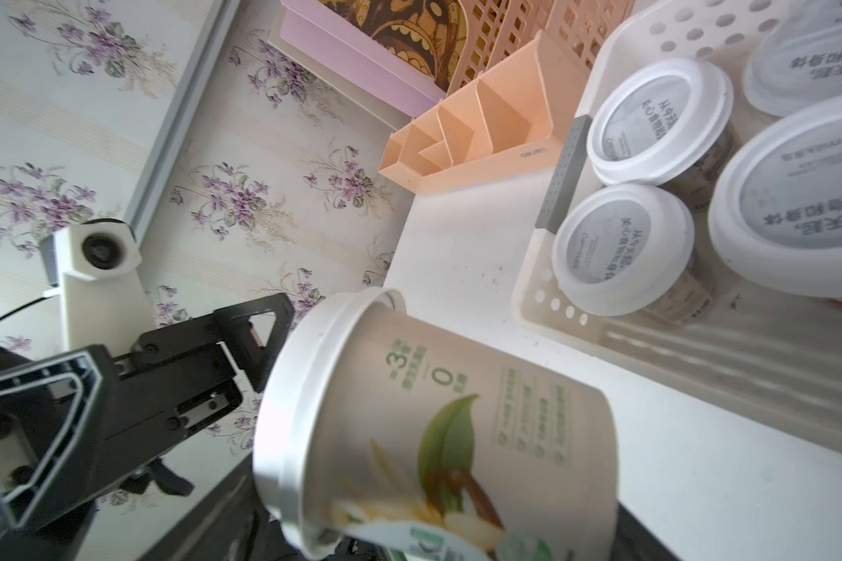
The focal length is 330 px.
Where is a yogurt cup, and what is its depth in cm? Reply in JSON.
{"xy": [428, 446], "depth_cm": 6.8}
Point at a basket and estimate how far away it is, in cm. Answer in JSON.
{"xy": [774, 358], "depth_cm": 17.0}
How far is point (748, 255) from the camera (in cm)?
13.5
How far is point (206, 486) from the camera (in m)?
0.553
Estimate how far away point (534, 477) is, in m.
0.066
